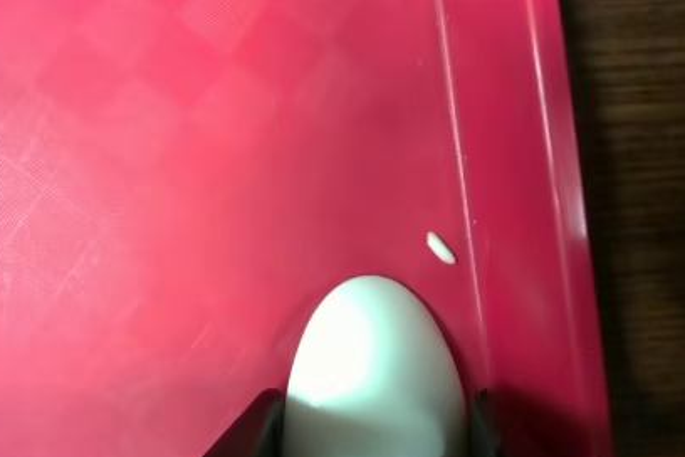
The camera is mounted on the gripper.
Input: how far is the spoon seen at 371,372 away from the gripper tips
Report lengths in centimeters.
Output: Measured from the fingertips, the spoon seen at 371,372 is 1.0 centimeters away.
